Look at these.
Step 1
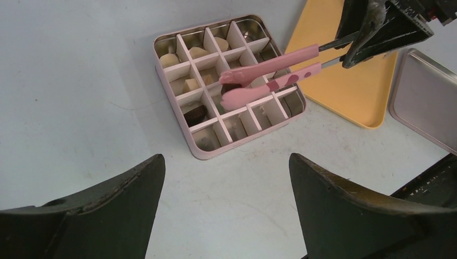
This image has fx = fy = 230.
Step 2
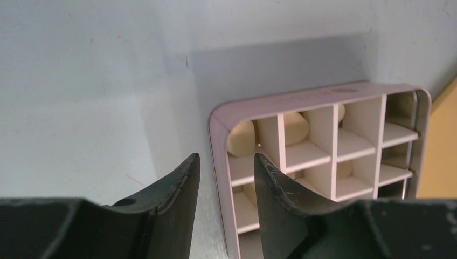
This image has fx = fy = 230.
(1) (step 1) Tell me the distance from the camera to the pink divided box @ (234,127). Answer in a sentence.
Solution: It's roughly 36.6cm from the lens.
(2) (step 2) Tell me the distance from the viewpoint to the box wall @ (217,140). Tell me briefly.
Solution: Looks like 18.1cm.
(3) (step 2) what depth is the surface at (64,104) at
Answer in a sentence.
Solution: I'd estimate 17.2cm.
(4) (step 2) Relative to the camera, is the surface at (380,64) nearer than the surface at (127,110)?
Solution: no
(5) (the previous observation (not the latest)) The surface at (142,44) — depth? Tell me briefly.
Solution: 37.6cm from the camera.
